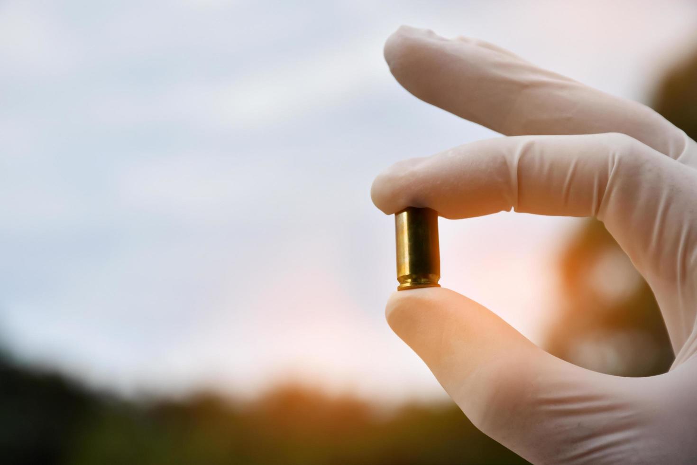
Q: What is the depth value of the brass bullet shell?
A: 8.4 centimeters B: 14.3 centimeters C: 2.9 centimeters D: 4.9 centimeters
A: B
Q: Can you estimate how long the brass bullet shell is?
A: 1.8 centimeters
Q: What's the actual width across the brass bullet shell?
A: 1.0 centimeters
